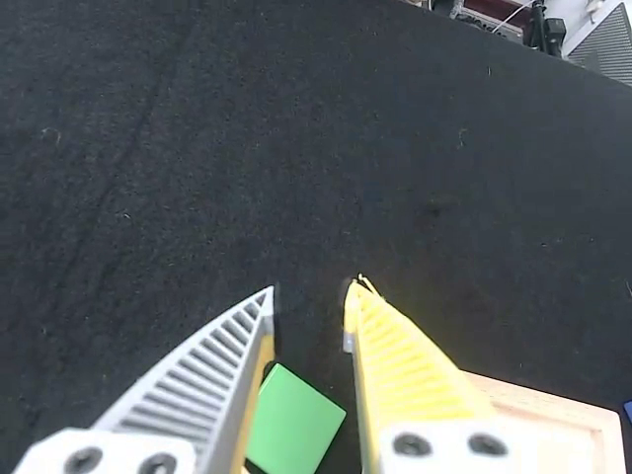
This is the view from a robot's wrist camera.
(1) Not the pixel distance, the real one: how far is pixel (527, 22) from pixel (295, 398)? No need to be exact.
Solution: 143cm.
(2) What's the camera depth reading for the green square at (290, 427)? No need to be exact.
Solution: 17cm.
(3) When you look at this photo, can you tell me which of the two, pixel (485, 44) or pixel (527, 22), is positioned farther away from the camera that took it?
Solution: Pixel (527, 22).
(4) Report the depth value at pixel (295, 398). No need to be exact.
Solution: 18cm.
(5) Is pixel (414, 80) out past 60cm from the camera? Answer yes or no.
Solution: No.
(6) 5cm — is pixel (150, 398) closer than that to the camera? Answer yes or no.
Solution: No.
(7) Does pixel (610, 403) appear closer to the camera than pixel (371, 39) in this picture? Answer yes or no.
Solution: Yes.
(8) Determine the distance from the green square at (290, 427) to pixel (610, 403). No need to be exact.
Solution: 16cm.
